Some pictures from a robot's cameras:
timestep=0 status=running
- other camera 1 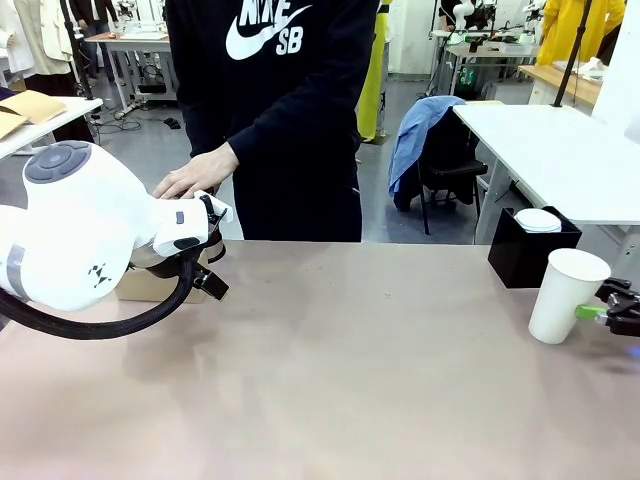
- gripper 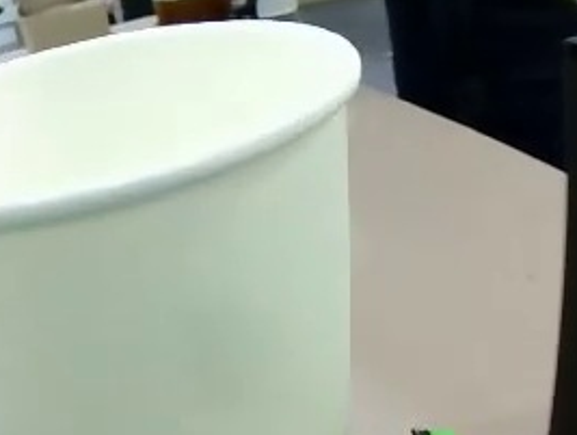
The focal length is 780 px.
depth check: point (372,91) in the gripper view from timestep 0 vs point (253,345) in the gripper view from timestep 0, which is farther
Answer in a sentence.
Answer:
Point (372,91) in the gripper view from timestep 0 is the farther one.
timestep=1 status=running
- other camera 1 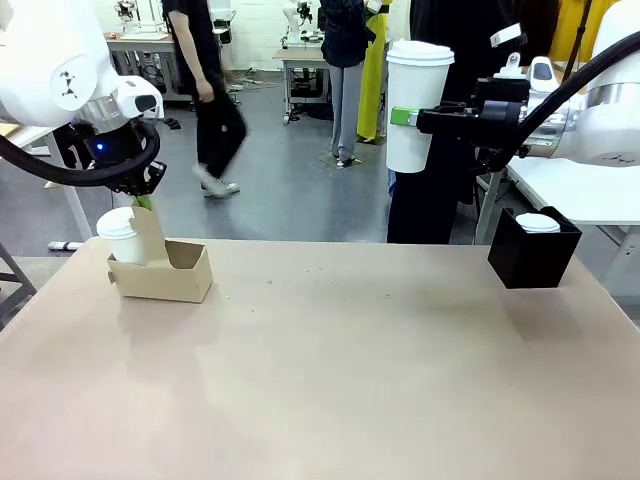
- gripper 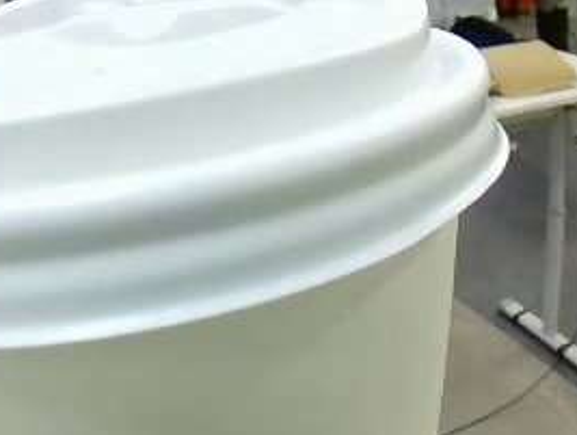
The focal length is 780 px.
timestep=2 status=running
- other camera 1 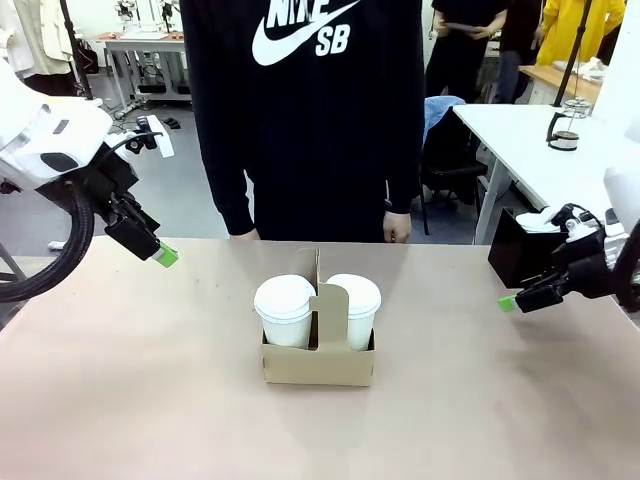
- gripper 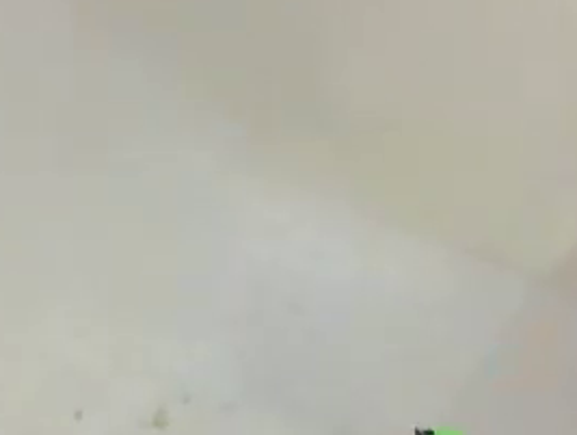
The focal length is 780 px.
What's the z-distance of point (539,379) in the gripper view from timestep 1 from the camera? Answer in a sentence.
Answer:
The camera is 2221mm from point (539,379) in the gripper view from timestep 1.
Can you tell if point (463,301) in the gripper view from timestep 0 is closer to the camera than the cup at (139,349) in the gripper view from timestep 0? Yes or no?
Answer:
No.
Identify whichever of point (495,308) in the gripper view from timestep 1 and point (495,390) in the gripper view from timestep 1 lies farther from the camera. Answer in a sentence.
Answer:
Point (495,308) in the gripper view from timestep 1 is further.
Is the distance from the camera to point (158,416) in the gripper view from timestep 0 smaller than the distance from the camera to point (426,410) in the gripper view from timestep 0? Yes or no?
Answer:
Yes.
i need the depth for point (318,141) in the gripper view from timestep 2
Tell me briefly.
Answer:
266mm.
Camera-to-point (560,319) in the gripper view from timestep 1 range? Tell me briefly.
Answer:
Close to 2502mm.
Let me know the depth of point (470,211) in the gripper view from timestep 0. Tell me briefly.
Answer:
Roughly 423mm from the viewpoint.
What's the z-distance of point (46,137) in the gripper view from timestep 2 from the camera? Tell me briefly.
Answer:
About 267mm.
